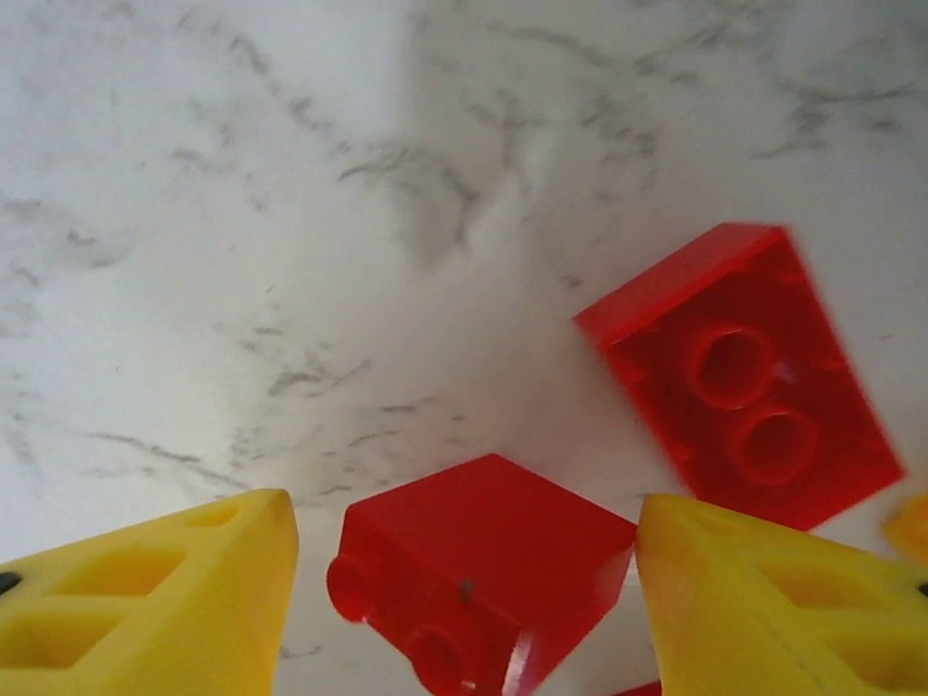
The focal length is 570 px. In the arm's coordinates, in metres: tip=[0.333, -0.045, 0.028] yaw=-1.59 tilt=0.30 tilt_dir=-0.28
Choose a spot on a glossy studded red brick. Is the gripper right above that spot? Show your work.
Glossy studded red brick: at (493, 587)
Where the gripper would land: (467, 522)
Offset right in the image ~ 0.002 m
Offset up in the image ~ 0.002 m
Image right, in the arm's axes = (cos(yaw), sin(yaw)) = (cos(-1.59), sin(-1.59)) = (-0.019, -1.000)
Image up, in the arm's axes = (-sin(yaw), cos(yaw)) = (1.000, -0.019)
Move = offset right * image right + offset up * image up = 0.002 * (-0.019, -1.000) + 0.002 * (1.000, -0.019) = (0.002, -0.002) m
Target = tip + move = (0.333, -0.045) + (0.002, -0.002) = (0.335, -0.047) m
Distance to move = sqrt(0.002**2 + (-0.002)**2) = 0.003 m
Lined up (within 0.02 m)? 0.003 < 0.02, so yes
